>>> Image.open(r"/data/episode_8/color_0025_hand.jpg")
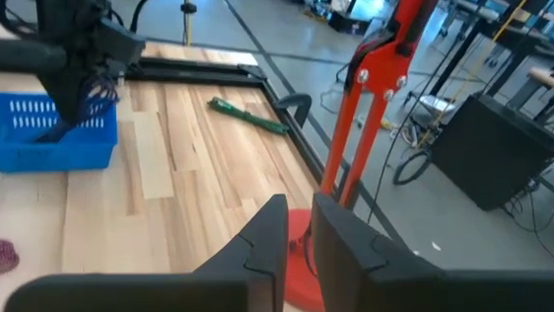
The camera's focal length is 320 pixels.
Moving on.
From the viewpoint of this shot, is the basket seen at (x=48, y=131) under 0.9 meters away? yes
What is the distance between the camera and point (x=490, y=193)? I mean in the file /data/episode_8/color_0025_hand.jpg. Roughly 2.20 meters from the viewpoint.
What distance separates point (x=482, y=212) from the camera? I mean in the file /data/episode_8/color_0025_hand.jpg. The camera is 2.20 meters from point (x=482, y=212).
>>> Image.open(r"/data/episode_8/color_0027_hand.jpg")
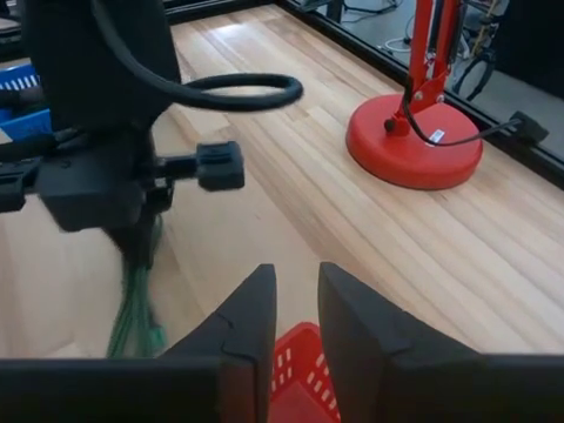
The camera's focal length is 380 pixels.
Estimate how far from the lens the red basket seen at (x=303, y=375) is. It's about 0.25 meters away.
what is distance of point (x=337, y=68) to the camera It's 0.57 meters away.
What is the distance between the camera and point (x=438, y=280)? I'd say 0.33 meters.
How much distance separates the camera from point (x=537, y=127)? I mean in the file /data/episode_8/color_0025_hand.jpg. Approximately 2.08 meters.
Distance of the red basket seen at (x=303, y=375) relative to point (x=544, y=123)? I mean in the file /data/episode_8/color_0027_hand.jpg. Close to 2.28 meters.
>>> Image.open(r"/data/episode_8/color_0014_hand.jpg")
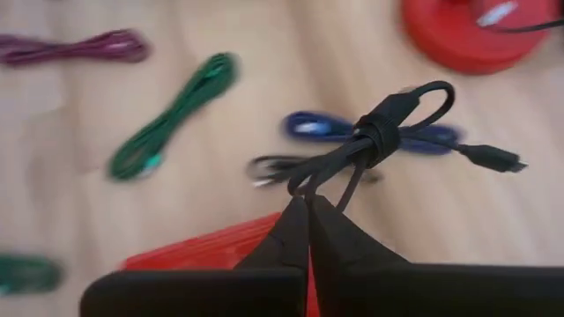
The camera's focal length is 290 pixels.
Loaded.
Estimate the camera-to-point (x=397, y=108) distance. I'd estimate 0.13 meters.
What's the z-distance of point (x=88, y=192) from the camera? About 0.27 meters.
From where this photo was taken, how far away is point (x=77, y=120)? Roughly 0.29 meters.
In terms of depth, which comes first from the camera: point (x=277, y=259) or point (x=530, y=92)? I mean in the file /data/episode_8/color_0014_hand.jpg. It looks like point (x=277, y=259) is nearer.
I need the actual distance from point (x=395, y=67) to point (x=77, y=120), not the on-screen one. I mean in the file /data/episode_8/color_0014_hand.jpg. My estimate is 0.33 meters.
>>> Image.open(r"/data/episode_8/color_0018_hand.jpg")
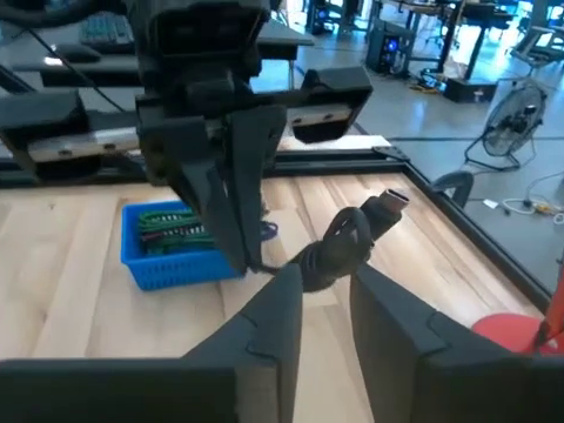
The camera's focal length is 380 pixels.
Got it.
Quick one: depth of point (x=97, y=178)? Approximately 0.62 meters.
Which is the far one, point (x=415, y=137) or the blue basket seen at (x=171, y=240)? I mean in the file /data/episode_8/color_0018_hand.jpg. That would be point (x=415, y=137).
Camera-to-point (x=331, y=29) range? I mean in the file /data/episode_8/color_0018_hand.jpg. 5.86 meters.
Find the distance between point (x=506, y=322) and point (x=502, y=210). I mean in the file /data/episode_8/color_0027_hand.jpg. I get 0.13 meters.
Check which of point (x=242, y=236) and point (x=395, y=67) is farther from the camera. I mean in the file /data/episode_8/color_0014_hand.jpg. That would be point (x=395, y=67).
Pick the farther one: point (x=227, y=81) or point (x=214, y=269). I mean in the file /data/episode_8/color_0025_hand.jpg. Point (x=227, y=81) is farther.
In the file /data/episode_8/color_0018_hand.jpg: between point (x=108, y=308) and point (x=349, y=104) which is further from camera point (x=108, y=308)
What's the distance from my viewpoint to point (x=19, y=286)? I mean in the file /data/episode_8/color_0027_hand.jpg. Around 0.30 meters.
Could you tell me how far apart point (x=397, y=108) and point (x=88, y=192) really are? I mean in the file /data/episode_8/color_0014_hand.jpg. That's roughly 0.29 meters.
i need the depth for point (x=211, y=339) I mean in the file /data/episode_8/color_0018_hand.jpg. 0.06 meters.
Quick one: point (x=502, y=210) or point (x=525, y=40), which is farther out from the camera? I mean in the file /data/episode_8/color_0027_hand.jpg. I'd go with point (x=525, y=40).
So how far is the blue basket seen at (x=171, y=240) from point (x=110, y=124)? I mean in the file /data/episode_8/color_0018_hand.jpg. The distance is about 0.29 meters.
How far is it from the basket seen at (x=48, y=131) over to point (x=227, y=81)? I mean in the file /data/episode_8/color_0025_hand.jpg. I'd say 0.40 meters.
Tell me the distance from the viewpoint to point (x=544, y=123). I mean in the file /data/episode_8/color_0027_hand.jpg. I'd say 2.02 meters.
